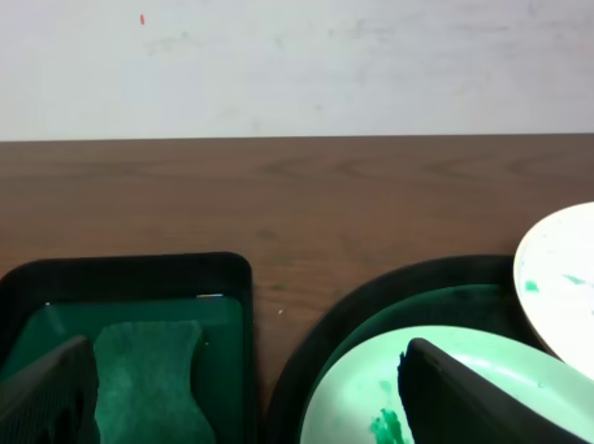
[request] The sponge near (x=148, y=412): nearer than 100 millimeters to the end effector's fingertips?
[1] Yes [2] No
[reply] 2
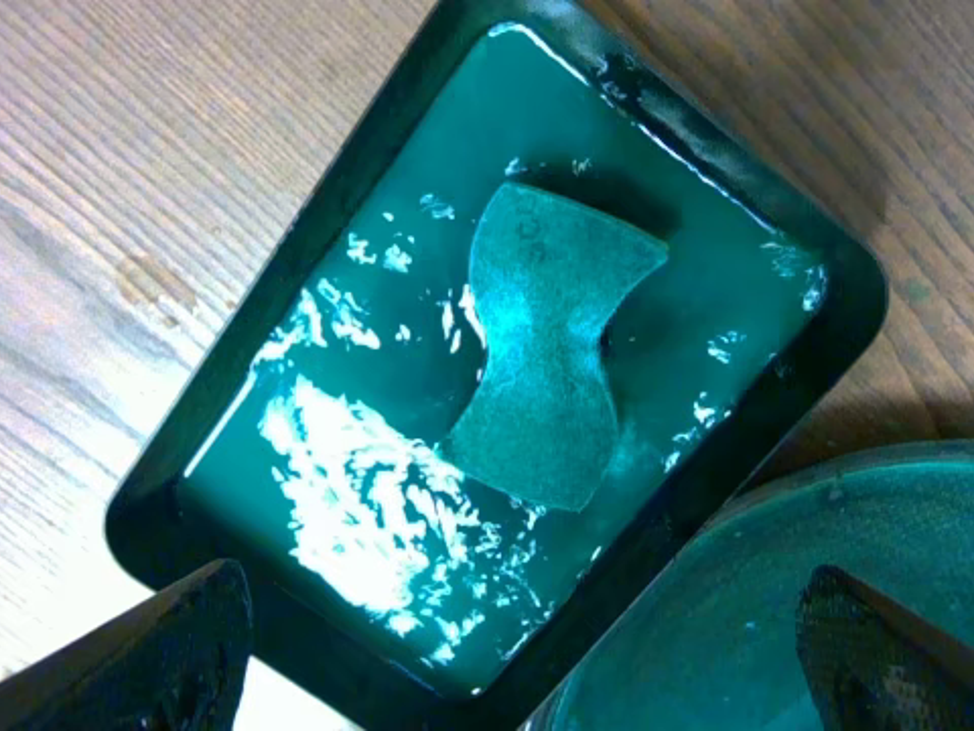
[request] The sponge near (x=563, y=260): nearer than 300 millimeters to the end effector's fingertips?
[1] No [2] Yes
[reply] 2
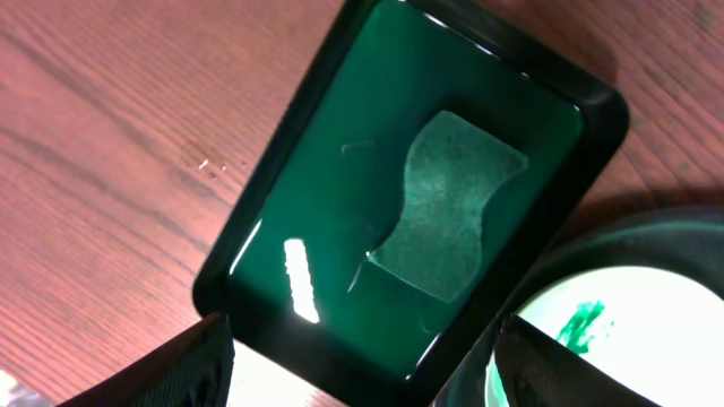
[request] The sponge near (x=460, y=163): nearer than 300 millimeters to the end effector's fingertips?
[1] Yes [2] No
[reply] 1
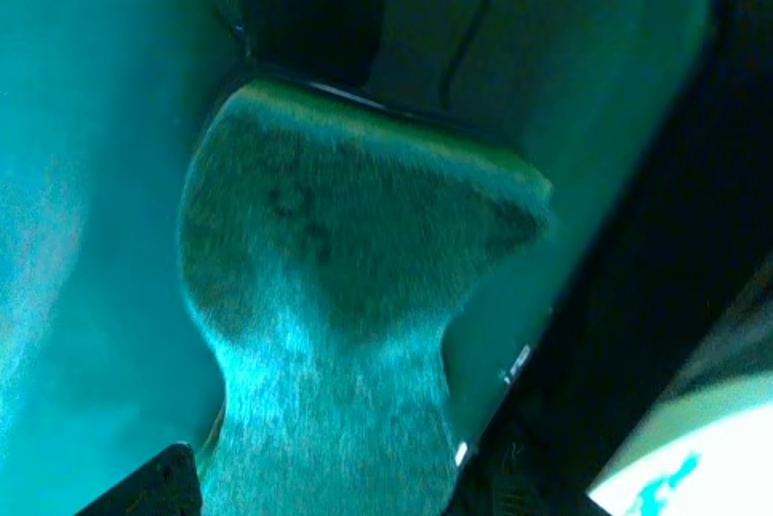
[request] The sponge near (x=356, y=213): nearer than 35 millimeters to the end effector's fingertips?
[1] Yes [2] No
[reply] 2
